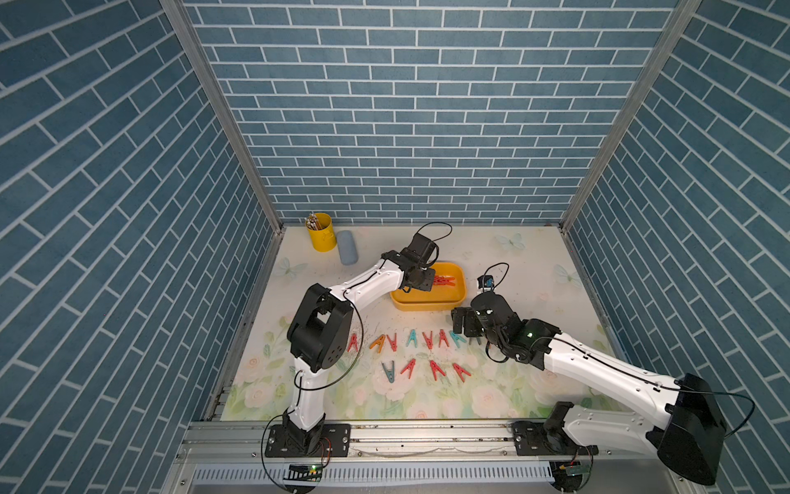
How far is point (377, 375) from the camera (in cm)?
85.8
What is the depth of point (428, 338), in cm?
92.4
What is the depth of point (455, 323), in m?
0.73
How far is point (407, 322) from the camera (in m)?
0.96
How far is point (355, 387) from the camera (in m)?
0.84
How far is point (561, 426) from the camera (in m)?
0.65
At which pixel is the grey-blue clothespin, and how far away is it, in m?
(390, 373), 0.849 m
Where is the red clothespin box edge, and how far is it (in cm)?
(459, 371), 85.9 cm
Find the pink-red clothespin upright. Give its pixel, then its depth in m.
(442, 336), 0.917 m
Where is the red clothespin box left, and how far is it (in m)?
(410, 364), 0.866 m
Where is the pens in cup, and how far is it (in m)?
(312, 223), 0.997 m
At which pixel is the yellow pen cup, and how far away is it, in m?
(324, 239), 1.081 m
